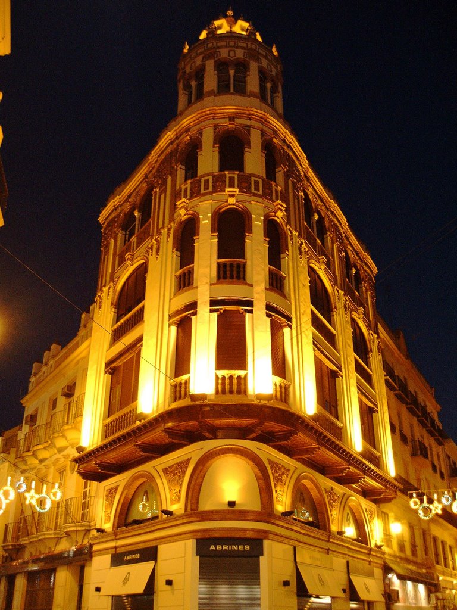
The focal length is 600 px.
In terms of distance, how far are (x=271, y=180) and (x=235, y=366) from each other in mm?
8295

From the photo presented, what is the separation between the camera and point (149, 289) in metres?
21.5

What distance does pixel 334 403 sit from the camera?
75.0 ft

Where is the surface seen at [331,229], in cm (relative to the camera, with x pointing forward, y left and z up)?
(2784, -481, 354)

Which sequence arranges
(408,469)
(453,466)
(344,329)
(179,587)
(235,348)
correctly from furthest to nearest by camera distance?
(453,466) → (408,469) → (344,329) → (235,348) → (179,587)

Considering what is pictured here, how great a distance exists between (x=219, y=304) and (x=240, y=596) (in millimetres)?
8298

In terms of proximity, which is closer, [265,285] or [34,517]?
[265,285]

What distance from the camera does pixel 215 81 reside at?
24969mm

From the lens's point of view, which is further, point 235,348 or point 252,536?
point 235,348

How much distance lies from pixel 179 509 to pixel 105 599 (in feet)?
14.9

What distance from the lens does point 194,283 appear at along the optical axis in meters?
19.7

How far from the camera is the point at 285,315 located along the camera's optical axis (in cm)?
1977

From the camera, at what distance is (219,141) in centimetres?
2294

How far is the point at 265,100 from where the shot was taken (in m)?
25.2

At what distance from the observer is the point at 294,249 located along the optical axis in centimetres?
2230

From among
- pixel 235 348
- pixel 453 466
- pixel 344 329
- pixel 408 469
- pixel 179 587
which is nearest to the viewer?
pixel 179 587

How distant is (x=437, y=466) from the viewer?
39.2 meters

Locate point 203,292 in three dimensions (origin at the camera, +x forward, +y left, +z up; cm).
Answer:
(1902, 81, 39)

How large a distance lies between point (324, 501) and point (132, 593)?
261 inches

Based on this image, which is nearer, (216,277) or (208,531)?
(208,531)

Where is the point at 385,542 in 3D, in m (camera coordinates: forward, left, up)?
(24.34, -6.39, -9.69)

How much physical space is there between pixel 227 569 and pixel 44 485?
13.2 metres

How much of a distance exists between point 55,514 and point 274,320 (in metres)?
12.5
